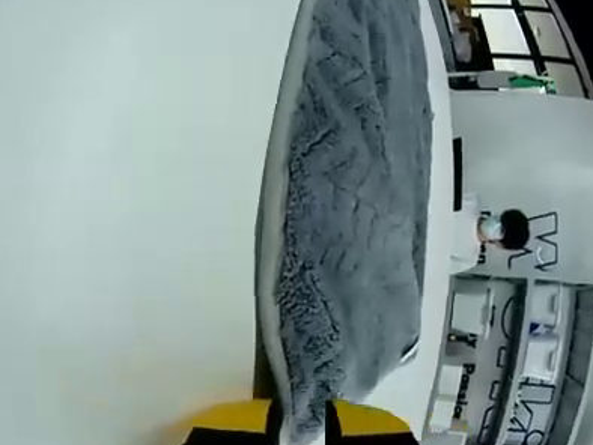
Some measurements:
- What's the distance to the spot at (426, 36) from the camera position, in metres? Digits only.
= 0.611
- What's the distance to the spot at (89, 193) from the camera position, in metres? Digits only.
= 0.062
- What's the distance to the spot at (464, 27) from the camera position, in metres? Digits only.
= 2.262
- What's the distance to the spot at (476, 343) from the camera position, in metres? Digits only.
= 2.059
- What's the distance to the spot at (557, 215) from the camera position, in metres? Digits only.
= 1.944
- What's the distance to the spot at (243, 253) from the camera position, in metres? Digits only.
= 0.109
